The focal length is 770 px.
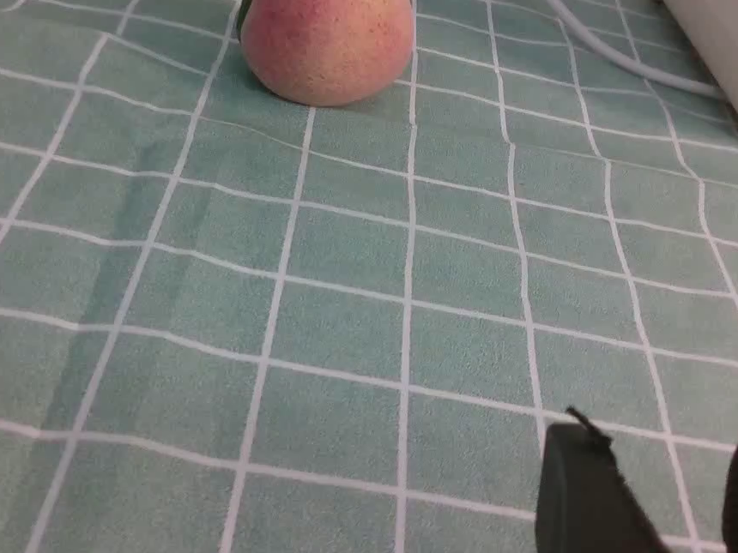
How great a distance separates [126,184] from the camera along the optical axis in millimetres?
280

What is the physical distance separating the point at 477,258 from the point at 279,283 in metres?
0.08

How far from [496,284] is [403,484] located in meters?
0.09

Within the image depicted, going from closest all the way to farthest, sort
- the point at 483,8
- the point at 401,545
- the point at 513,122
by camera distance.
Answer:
the point at 401,545 → the point at 513,122 → the point at 483,8

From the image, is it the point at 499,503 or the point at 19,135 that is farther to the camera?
the point at 19,135

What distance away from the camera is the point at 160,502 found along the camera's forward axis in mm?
191

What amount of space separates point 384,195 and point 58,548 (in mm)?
179

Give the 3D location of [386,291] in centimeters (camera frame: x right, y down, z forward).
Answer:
(0.6, 0.5, 26.9)

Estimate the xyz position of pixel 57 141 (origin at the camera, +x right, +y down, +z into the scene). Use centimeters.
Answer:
(-11.4, -4.9, 28.4)

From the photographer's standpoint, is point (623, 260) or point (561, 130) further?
point (561, 130)

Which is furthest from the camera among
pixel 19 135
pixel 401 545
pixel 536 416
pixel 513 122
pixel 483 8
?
pixel 483 8

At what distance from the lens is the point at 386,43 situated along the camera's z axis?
1.051 feet

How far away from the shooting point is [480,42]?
0.44 meters

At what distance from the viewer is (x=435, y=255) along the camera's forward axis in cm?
28.8

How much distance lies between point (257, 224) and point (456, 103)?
0.489 feet

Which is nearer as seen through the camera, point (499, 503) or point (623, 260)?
point (499, 503)

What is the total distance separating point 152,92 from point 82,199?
7.8 centimetres

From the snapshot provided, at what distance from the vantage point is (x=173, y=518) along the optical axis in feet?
0.62

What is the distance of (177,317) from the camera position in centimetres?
23.7

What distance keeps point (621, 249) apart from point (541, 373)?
0.08 meters

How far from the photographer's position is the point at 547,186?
333 mm

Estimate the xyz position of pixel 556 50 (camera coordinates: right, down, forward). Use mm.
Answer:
(109, -132, 452)

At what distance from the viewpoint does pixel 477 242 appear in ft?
0.97
